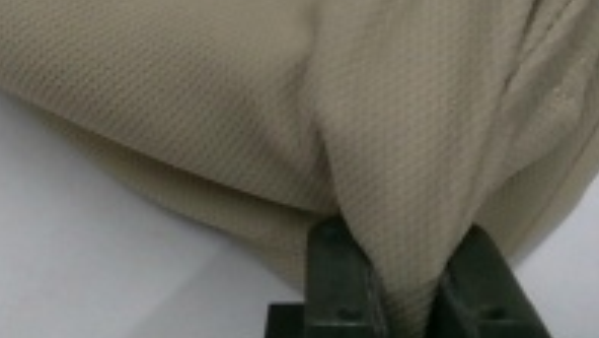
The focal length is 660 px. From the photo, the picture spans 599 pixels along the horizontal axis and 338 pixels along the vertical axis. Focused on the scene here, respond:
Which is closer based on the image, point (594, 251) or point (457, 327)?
point (457, 327)

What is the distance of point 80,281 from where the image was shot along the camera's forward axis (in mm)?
116

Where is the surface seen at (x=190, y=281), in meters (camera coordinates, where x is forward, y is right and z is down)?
(0.117, -0.019, 0.020)

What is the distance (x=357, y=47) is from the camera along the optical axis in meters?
0.081

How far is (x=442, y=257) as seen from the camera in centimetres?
7.9

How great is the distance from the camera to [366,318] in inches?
2.82

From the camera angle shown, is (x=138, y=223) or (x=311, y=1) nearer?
(x=311, y=1)

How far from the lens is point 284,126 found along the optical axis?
0.277 ft

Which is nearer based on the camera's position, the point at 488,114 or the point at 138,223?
the point at 488,114

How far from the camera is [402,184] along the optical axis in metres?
0.076

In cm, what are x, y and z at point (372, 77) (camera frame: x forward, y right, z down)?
(7.9, 0.9, -1.1)

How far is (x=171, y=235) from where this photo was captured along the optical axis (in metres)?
0.118

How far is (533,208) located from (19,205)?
0.300ft

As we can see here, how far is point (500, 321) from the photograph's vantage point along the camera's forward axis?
0.069m

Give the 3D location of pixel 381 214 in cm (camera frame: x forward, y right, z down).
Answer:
(7.8, 1.0, 0.5)

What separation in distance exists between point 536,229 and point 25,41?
0.091 metres

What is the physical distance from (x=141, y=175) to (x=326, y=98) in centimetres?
4.8

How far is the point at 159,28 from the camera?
9.3 cm

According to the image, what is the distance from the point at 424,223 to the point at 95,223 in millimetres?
69

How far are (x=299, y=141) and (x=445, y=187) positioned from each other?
0.019 metres
